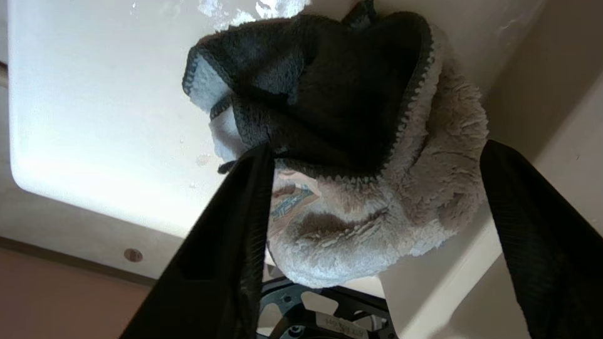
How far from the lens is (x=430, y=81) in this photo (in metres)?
0.15

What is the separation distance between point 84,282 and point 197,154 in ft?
4.74

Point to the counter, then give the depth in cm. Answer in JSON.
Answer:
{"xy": [96, 69], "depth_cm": 21.2}

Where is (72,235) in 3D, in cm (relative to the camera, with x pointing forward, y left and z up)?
(142.0, 75.3, -21.9)

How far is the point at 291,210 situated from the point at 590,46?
0.439ft

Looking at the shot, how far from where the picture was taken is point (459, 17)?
194mm

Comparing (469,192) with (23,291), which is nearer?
(469,192)

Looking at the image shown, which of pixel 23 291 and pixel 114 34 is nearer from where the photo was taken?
pixel 114 34

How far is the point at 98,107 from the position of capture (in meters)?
0.22

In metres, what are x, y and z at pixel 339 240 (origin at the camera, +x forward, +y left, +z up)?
(0.161, -0.015, -0.028)

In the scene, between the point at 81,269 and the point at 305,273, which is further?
the point at 81,269

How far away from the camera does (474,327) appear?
0.648 feet

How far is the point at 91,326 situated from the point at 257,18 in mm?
1461

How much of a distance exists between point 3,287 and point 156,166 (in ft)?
4.78

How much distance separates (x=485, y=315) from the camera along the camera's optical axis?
194 millimetres

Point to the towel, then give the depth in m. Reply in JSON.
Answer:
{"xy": [340, 151], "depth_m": 0.163}

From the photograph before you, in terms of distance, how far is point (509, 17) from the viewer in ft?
0.62

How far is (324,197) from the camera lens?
16.4cm

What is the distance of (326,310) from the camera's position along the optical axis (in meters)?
0.33
